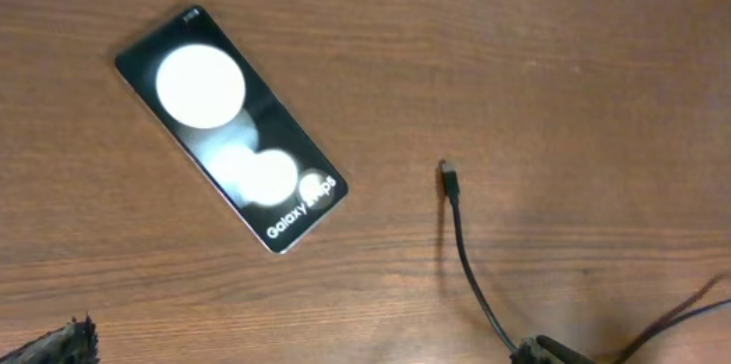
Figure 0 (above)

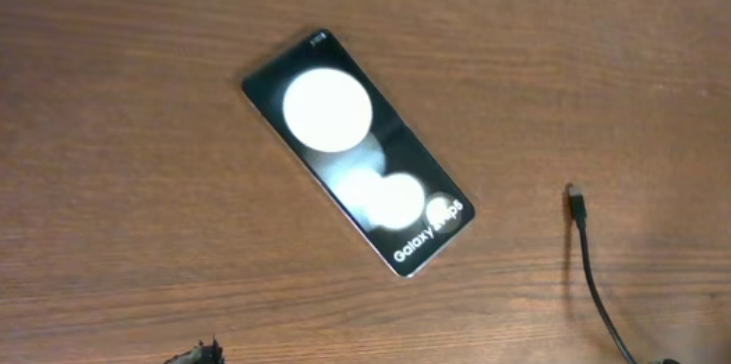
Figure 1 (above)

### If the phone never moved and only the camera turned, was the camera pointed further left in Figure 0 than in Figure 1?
No

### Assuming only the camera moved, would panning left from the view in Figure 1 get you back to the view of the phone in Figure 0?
No

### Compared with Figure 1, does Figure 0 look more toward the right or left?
Right

